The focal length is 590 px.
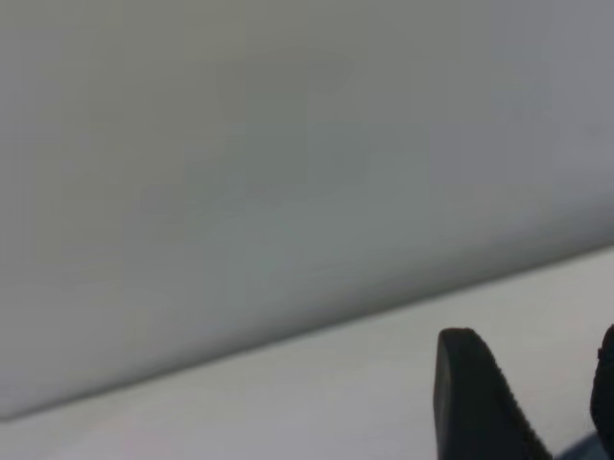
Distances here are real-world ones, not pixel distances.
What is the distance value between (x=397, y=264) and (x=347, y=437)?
17.1cm

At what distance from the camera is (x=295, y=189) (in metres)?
0.487

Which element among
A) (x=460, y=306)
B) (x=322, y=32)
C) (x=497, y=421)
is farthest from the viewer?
(x=460, y=306)

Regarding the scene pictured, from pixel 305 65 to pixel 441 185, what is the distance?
0.573ft

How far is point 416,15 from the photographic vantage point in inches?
16.22

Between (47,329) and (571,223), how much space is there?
512mm

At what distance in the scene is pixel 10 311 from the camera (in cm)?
51.5

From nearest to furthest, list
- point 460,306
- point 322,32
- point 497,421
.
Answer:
1. point 497,421
2. point 322,32
3. point 460,306

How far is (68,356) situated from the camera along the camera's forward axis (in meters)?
0.565

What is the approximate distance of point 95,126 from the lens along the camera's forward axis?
0.416m

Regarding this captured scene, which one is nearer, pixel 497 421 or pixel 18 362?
pixel 497 421

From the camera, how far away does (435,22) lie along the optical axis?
1.372ft

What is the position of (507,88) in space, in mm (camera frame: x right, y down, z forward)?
(154, -117, 469)

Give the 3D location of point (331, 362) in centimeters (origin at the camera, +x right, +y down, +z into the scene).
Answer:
(1.7, 11.9, 55.3)

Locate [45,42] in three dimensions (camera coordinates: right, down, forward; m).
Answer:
(-0.168, -0.122, 0.372)

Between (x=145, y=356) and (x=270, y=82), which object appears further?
(x=145, y=356)

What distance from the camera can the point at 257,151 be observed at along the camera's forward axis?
0.456m

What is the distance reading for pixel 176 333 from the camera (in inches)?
22.67

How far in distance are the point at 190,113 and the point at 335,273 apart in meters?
0.217

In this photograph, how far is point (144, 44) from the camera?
384 mm

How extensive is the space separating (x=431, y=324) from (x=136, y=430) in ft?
0.961

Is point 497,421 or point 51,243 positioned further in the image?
point 51,243

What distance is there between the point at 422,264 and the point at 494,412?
19.49 inches
